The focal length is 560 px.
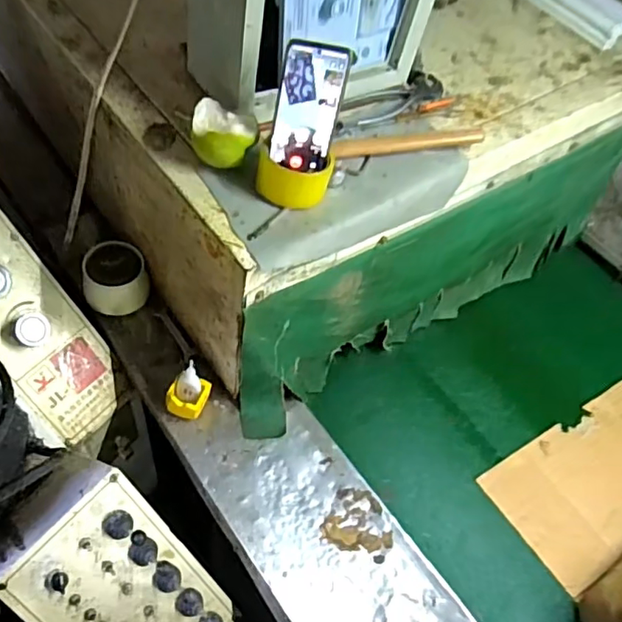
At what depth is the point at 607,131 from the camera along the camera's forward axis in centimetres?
108.4

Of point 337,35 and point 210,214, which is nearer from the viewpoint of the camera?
point 210,214

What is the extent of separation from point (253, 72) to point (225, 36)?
5.3 cm

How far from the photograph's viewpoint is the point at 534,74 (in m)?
1.02

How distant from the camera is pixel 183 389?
90.3 cm

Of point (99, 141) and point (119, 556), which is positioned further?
point (99, 141)

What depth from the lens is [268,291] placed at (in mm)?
759

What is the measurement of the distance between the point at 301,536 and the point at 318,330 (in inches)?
12.82

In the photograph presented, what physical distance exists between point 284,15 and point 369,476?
704 mm

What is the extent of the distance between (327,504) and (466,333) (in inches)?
19.77

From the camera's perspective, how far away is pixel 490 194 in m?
0.98

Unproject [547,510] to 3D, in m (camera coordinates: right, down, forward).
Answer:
(0.401, 0.354, 1.011)

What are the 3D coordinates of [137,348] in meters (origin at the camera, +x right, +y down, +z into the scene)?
(-0.320, 0.072, 0.982)

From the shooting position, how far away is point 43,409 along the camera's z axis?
90.2 cm

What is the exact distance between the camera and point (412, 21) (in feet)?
2.86

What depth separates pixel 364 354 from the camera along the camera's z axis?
108.2 cm

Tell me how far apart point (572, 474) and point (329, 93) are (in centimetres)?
77.4

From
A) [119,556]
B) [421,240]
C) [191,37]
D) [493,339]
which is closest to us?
[119,556]

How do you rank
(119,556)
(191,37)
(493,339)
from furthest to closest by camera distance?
1. (493,339)
2. (191,37)
3. (119,556)

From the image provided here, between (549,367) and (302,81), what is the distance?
2.649 ft

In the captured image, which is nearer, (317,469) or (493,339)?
(317,469)

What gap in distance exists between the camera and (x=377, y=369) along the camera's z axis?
108.0cm

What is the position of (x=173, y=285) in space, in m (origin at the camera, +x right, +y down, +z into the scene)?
(-0.243, -0.040, 0.955)
